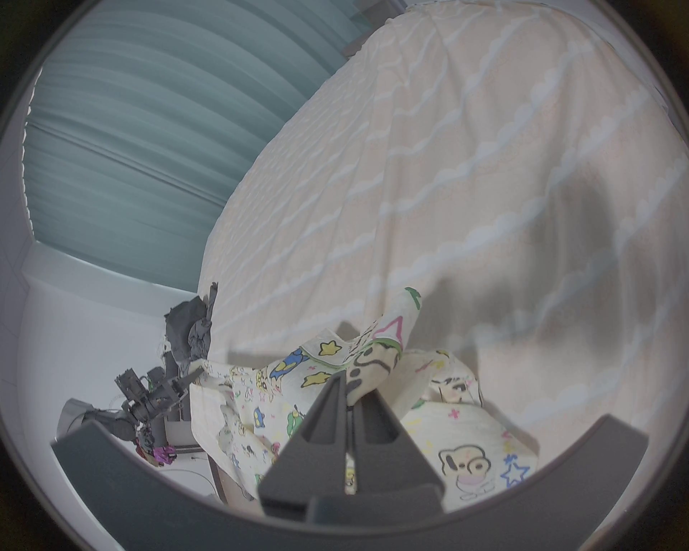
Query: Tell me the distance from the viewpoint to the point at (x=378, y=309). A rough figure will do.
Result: 18 cm
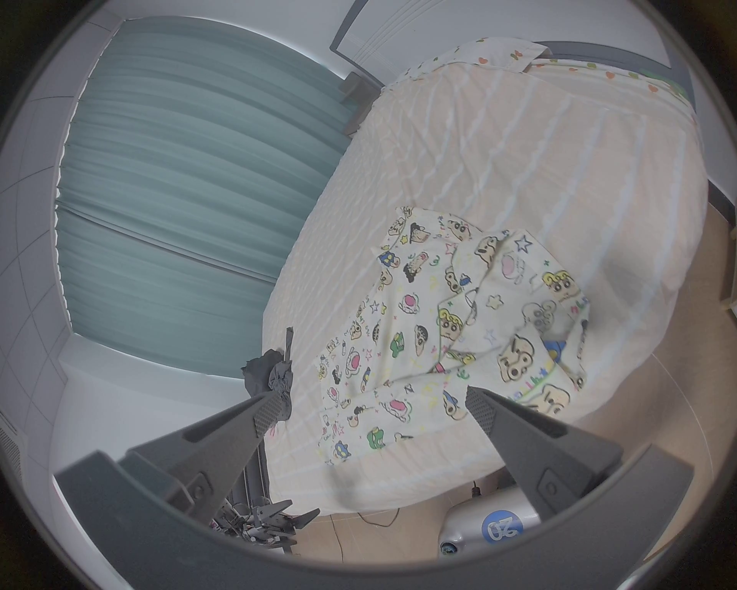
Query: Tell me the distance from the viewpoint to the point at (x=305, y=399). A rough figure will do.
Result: 61 cm
